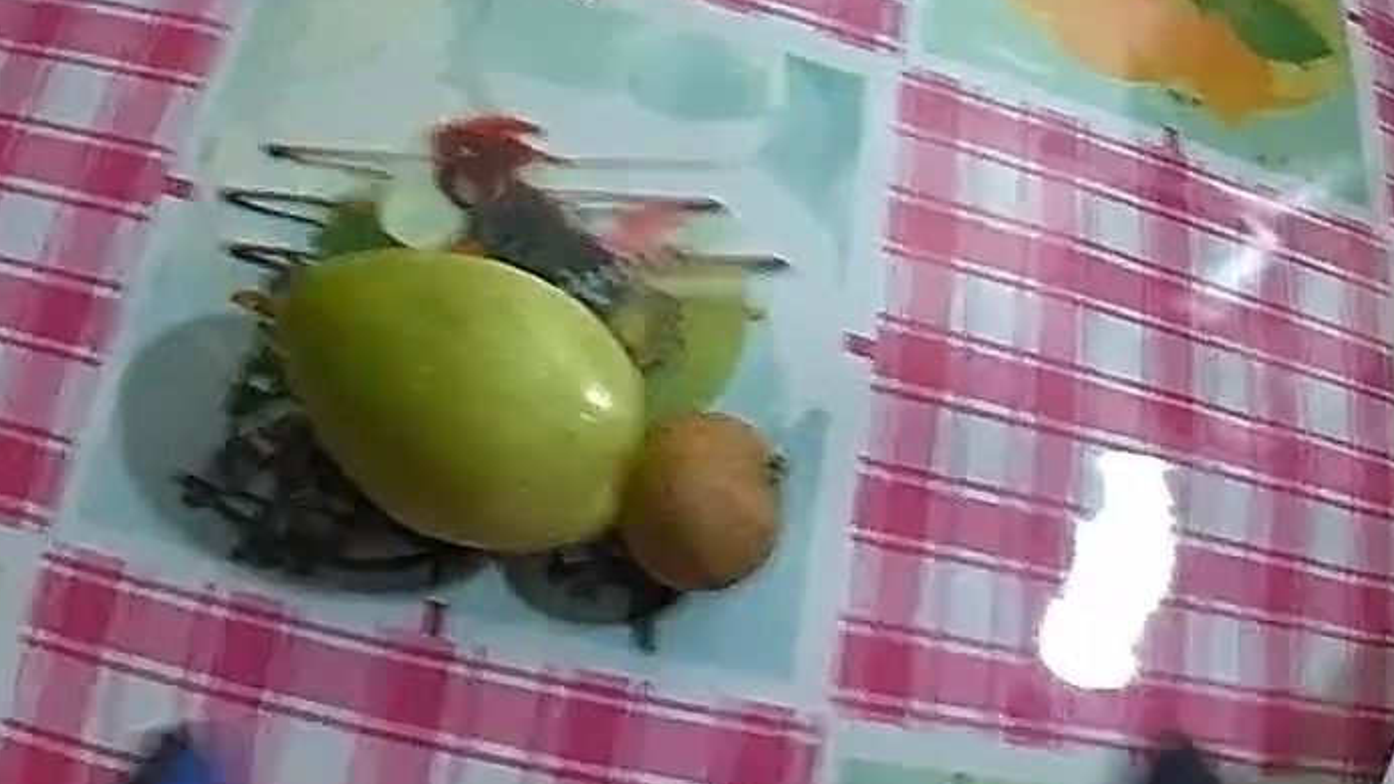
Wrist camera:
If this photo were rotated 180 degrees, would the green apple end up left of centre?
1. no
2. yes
1
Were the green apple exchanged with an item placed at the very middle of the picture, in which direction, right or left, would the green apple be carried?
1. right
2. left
1
